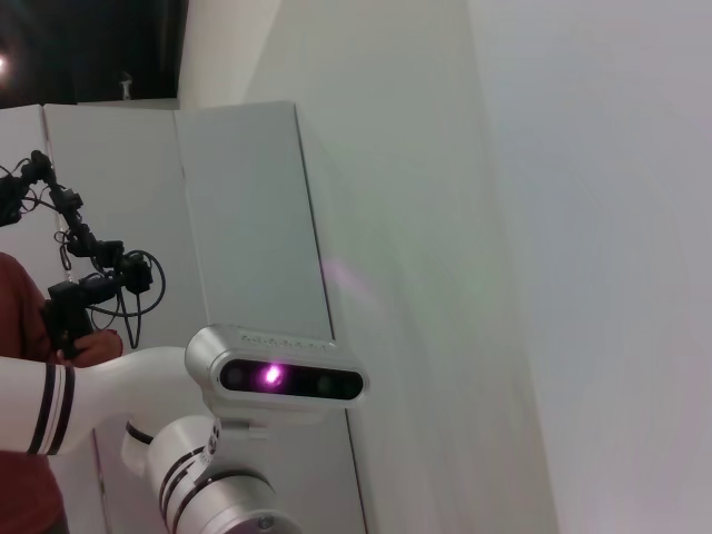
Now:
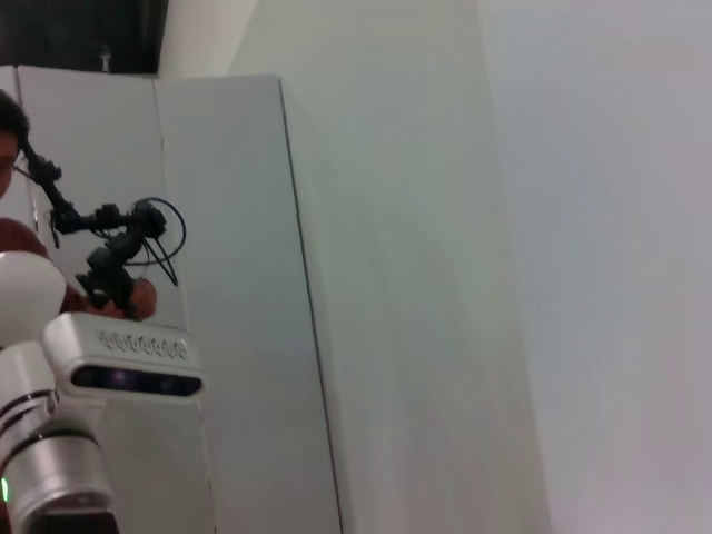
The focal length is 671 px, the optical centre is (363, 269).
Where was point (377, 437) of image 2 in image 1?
[398, 454]
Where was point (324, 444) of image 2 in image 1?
[347, 460]
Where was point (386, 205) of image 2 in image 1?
[399, 228]
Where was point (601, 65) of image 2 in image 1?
[590, 109]
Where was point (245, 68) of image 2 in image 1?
[261, 95]
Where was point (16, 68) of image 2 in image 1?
[42, 106]
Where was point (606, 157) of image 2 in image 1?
[598, 194]
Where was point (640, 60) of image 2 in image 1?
[624, 106]
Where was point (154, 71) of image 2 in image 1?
[173, 96]
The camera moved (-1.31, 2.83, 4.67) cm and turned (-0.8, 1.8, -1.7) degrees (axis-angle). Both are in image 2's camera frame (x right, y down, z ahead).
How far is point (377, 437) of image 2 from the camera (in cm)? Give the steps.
Same point in image 1: (398, 454)
Lens distortion: small
Without the rotation = (398, 454) rotated by (0.8, -1.8, 1.7) degrees = (371, 444)
Disparity in y = 444 - 437 = 7 px, too small to triangulate
Depth by eye ≈ 170.8 cm
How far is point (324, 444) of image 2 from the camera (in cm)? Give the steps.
Same point in image 1: (347, 460)
Lens distortion: small
Without the rotation = (347, 460) rotated by (0.8, -1.8, 1.7) degrees = (320, 449)
Disparity in y = 449 - 444 = 5 px, too small to triangulate
Depth by eye ≈ 207.1 cm
